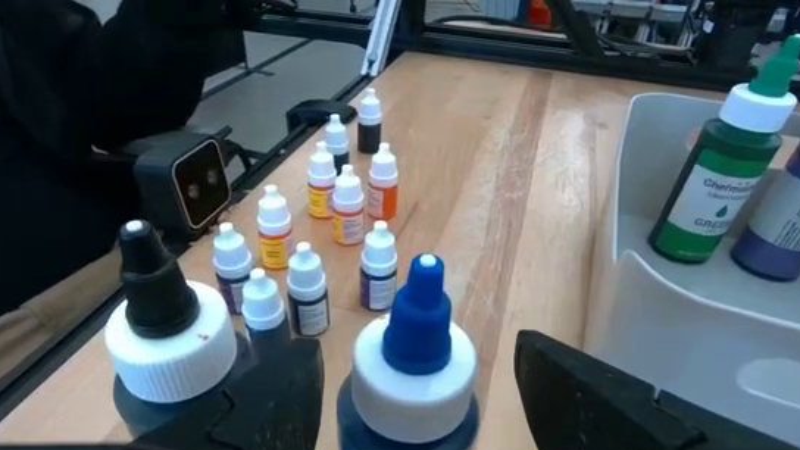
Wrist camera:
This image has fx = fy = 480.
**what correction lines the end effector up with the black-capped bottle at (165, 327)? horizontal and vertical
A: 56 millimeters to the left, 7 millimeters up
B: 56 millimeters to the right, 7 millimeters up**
A

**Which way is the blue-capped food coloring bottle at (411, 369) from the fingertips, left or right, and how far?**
3 millimeters to the left.

